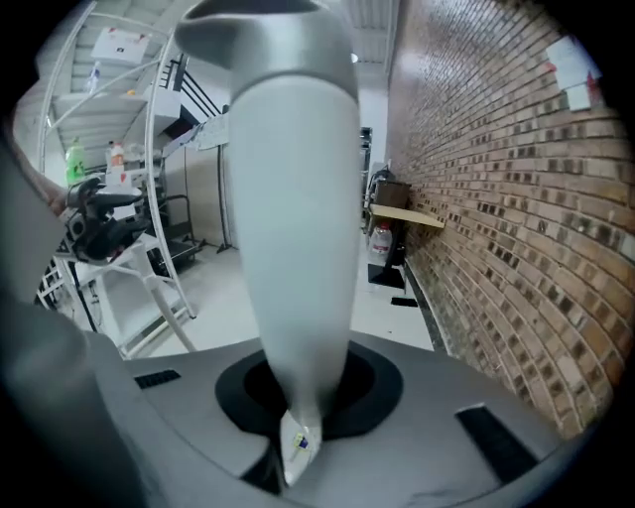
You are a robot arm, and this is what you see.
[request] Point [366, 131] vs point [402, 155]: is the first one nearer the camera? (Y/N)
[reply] N
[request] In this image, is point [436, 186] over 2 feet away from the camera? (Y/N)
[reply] Y
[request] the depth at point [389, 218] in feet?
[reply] 5.9
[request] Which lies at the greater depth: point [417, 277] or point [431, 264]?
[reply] point [417, 277]
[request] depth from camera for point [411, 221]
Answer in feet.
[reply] 5.8
